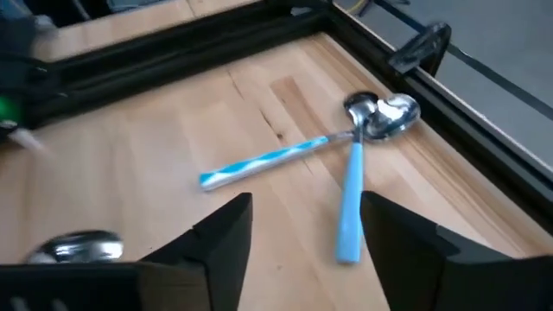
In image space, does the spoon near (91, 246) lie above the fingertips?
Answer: No.
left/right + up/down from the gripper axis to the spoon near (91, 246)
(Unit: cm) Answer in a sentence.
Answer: The in-plane displacement between the gripper axis and the spoon near (91, 246) amounts to 13.4 centimeters left and 6.2 centimeters down.
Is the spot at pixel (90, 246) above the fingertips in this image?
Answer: No.
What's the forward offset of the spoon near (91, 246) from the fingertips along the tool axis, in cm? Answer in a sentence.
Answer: In the gripper's forward direction, the gap from the tips to the spoon near (91, 246) measures 5.1 centimeters.
